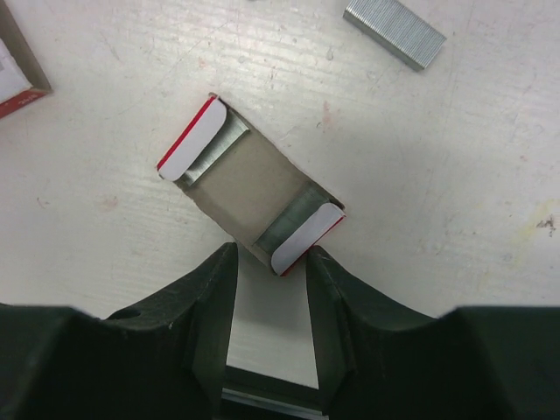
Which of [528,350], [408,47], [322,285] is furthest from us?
[408,47]

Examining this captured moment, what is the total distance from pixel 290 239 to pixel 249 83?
65 mm

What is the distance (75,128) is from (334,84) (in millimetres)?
110

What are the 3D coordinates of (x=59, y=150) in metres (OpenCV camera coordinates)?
(-0.095, -0.026, 0.148)

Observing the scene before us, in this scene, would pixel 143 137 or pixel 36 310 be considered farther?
pixel 143 137

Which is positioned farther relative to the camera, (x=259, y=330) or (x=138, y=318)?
(x=259, y=330)

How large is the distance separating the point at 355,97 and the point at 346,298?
8.2 cm

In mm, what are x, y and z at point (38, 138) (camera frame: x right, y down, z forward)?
(-104, -30, 148)

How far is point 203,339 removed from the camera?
0.081 m

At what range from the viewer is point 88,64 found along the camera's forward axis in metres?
0.139

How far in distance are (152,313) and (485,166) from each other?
0.433 feet

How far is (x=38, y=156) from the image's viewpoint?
150 mm

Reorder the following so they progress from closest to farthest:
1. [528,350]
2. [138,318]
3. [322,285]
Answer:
[528,350], [138,318], [322,285]

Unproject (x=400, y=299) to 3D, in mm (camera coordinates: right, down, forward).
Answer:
(54, 40, 153)

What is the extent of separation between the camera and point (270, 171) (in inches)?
5.62

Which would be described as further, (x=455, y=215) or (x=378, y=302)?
(x=455, y=215)

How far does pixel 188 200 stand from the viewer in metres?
0.149

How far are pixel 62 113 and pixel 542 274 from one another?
215 mm

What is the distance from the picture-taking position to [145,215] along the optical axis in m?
0.153

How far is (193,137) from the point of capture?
13.7cm

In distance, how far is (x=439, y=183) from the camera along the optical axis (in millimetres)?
139

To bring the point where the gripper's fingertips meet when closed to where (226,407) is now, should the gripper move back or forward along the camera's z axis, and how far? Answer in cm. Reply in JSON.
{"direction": "forward", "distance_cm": 3.0}

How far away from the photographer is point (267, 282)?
156 millimetres

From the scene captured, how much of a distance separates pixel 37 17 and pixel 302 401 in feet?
0.684

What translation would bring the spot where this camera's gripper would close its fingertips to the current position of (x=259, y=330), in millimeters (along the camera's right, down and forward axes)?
(-6, 39, 13)

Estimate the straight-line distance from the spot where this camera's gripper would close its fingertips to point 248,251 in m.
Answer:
0.011

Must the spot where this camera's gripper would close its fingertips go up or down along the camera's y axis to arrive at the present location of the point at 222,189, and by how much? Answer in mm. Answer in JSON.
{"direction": "up", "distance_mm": 27}
